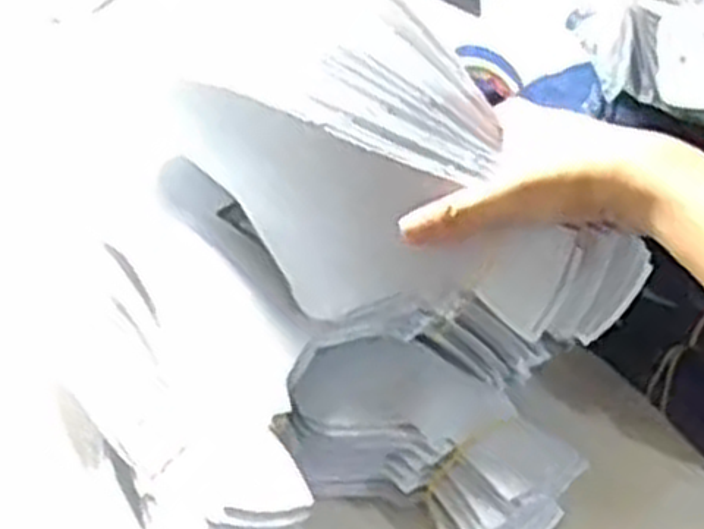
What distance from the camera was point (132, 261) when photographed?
2.307 feet

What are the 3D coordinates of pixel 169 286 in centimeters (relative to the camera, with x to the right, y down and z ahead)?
(-10.7, 1.3, 68.1)

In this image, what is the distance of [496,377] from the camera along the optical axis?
0.669 metres

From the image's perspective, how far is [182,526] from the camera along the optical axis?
0.588 m

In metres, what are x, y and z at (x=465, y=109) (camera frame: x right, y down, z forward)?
(0.064, -0.088, 0.651)

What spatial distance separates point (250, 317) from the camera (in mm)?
648

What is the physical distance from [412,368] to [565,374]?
117 millimetres

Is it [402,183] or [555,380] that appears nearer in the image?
[402,183]

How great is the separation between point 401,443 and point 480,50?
0.412m

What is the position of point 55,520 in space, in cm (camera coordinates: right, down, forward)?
(-15.9, 13.8, 62.1)

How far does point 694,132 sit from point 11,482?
16.95 inches

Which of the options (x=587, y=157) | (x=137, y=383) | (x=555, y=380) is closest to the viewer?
(x=587, y=157)

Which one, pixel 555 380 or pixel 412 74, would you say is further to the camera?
pixel 555 380

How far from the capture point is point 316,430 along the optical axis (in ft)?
2.110

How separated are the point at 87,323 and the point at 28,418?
6.7 cm

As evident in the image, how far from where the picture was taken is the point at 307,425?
64.5 centimetres

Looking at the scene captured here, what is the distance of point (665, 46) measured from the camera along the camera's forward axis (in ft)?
2.159

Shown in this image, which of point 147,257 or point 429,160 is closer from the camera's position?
point 429,160

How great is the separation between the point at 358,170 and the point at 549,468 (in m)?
0.190

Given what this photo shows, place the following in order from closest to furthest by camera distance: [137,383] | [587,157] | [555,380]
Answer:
1. [587,157]
2. [137,383]
3. [555,380]

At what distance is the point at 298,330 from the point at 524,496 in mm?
152

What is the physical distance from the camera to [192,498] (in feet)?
1.944

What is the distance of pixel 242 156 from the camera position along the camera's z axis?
25.29 inches
